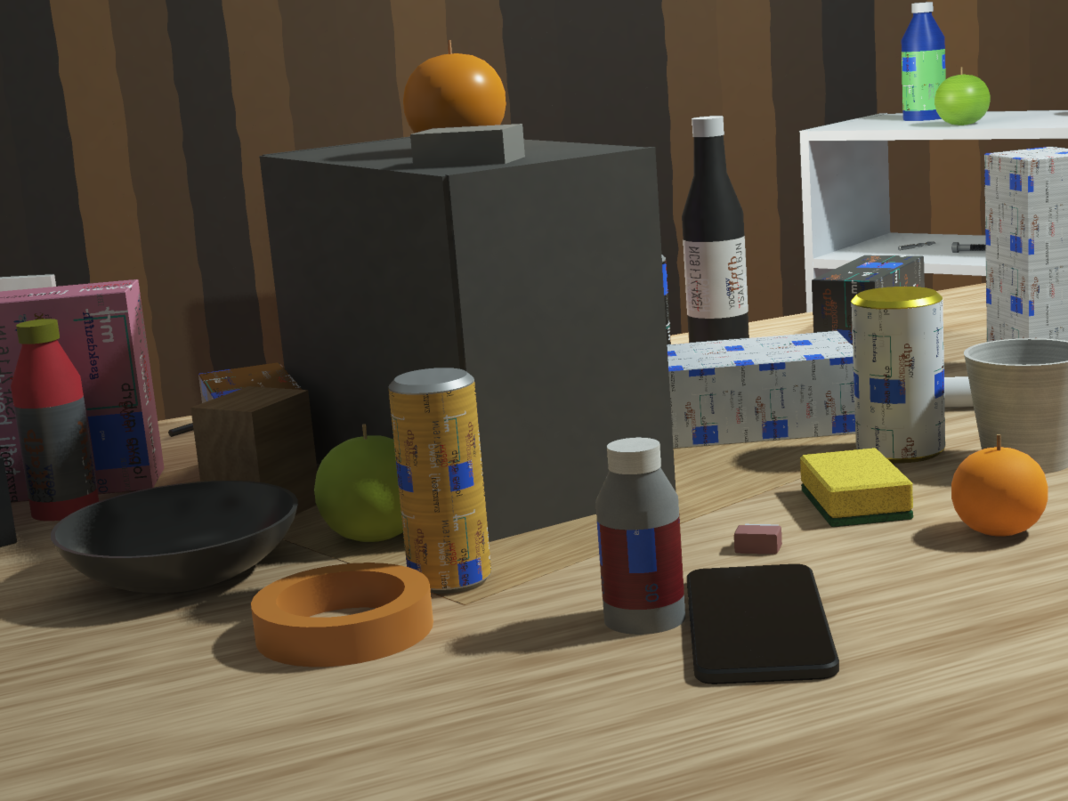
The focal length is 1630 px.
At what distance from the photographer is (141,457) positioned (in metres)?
1.288

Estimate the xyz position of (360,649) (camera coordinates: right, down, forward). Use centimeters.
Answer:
(-9.7, 14.0, 91.5)

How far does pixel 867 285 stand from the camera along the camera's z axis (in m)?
1.527

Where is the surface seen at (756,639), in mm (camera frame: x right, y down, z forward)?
(121, 130, 884)

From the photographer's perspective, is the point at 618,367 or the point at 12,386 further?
the point at 12,386

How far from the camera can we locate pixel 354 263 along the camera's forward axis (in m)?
1.189

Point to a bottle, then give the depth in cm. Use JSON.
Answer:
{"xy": [714, 242], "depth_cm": 156.6}

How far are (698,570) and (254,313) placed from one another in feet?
10.370

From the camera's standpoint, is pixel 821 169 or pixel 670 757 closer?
pixel 670 757

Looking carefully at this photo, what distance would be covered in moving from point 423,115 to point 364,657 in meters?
0.447

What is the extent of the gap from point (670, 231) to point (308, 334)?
287.6 centimetres

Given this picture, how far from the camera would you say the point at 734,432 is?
4.227 feet

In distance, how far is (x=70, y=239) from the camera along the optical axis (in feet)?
12.959

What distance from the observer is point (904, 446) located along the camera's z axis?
1197 mm

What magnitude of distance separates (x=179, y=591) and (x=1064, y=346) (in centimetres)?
65.1

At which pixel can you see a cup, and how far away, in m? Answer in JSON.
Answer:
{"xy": [1022, 397], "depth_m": 1.135}

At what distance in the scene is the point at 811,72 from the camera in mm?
4043

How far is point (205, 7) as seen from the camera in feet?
12.657

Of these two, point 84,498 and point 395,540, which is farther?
point 84,498
